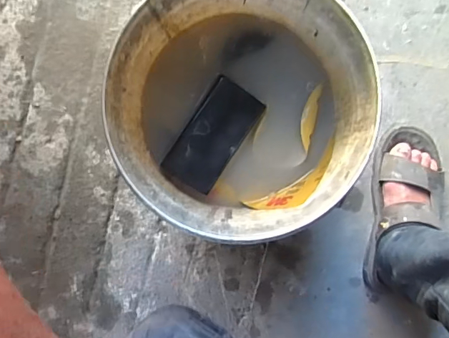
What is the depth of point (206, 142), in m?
0.506
